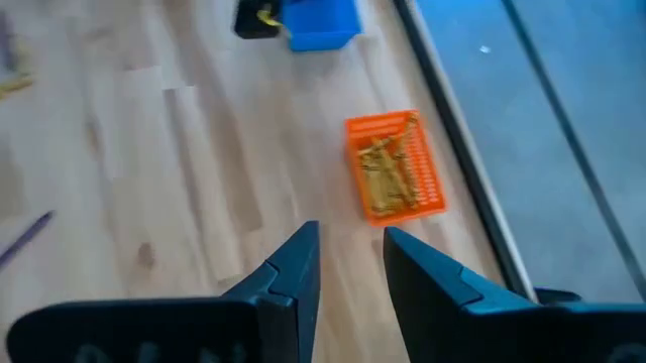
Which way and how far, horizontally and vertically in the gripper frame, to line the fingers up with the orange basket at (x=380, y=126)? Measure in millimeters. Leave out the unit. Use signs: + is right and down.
65, 35
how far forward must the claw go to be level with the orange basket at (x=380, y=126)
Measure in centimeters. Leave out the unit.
37.8
